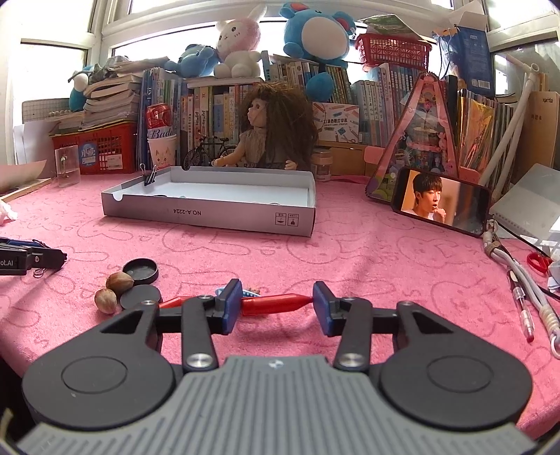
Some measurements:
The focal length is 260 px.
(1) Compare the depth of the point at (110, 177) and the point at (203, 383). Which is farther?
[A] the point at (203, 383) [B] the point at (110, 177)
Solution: [B] the point at (110, 177)
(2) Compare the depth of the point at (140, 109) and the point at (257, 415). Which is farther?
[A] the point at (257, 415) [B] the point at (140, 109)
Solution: [B] the point at (140, 109)
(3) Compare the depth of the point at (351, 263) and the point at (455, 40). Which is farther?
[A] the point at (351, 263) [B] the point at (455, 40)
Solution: [B] the point at (455, 40)
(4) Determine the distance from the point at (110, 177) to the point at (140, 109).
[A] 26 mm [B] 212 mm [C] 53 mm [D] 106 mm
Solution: [B] 212 mm
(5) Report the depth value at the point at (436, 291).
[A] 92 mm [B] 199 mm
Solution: [B] 199 mm
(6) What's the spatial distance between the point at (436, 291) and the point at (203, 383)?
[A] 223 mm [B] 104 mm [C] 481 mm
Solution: [A] 223 mm
